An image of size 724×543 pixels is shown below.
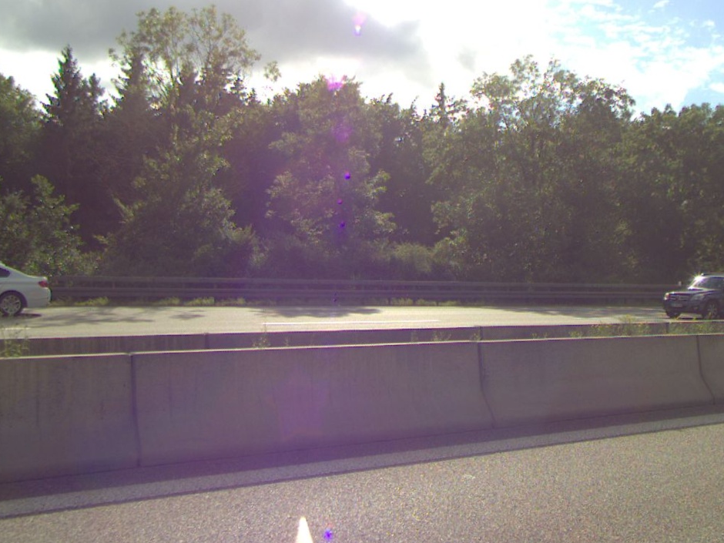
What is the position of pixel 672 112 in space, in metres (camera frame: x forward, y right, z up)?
(52.40, 21.09, 10.45)

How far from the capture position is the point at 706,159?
51953mm

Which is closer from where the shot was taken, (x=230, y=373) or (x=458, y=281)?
(x=230, y=373)

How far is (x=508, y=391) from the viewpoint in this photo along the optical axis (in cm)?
784

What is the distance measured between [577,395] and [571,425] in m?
0.86

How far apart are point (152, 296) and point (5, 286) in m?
8.14

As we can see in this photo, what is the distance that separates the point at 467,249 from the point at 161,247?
18.0 metres

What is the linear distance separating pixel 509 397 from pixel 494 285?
35.2 m

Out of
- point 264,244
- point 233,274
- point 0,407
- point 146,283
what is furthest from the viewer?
point 264,244

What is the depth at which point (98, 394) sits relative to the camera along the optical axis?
5717 millimetres

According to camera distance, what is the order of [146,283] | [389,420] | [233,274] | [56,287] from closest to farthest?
1. [389,420]
2. [56,287]
3. [146,283]
4. [233,274]

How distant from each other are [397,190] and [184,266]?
40452mm

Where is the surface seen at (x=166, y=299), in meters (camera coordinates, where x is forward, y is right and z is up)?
(28.22, -7.36, -1.02)

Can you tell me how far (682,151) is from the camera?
50.4m

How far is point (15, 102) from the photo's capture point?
5850cm

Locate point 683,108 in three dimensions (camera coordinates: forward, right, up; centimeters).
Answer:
(5265, 2194, 1071)

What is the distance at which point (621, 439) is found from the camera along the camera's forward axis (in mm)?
6929

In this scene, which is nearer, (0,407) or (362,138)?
(0,407)

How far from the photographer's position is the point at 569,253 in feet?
159

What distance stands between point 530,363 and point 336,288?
24.2 metres

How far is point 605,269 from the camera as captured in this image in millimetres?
46295

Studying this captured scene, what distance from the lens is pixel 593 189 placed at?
170 feet
